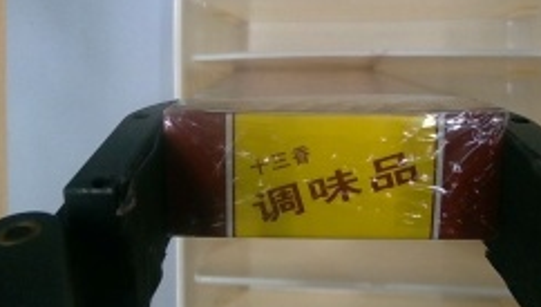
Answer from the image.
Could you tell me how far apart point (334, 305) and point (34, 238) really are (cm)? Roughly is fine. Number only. 18
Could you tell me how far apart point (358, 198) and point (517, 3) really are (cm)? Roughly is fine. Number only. 14
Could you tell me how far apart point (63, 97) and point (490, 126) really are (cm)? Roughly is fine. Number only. 21
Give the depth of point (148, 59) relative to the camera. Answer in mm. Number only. 230
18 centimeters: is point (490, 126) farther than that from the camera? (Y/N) N
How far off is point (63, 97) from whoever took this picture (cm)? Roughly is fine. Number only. 24
